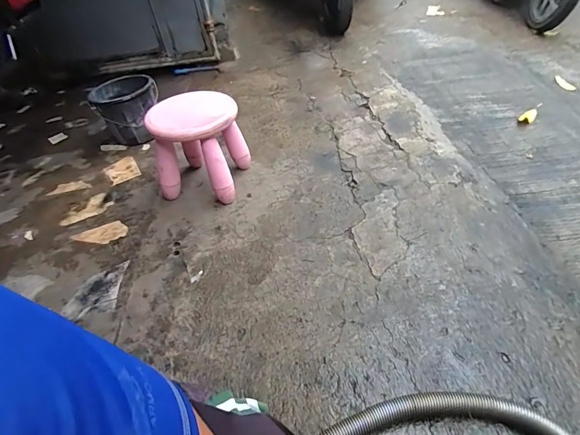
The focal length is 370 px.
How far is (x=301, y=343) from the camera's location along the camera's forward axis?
34.59 inches

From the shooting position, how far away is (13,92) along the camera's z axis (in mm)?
2180

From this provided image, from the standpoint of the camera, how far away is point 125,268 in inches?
43.11

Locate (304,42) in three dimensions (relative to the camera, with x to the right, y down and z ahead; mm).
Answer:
(94, -1137, 2403)

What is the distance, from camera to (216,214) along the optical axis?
123.6 centimetres

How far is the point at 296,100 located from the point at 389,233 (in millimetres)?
984

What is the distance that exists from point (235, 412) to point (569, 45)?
254.8cm

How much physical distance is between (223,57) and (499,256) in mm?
1855

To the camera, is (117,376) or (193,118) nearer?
(117,376)

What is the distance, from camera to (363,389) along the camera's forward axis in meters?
0.793

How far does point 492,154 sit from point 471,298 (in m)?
0.798

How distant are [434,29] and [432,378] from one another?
2.296 metres

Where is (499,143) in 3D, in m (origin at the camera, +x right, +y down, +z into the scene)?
(0.873, -0.307, 1.523)

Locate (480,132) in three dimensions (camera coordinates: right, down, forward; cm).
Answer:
(82.2, -36.7, 157.9)

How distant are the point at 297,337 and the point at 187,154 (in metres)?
0.830

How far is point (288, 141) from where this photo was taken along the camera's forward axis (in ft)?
5.072

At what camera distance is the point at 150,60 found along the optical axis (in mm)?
2157

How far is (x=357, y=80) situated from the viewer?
1.900 m

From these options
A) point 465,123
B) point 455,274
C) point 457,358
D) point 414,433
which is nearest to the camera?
point 414,433

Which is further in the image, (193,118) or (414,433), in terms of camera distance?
(193,118)

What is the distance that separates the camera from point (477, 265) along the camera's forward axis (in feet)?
3.366

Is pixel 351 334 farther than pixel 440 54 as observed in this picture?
No

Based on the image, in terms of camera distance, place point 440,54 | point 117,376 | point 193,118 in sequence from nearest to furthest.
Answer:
point 117,376
point 193,118
point 440,54
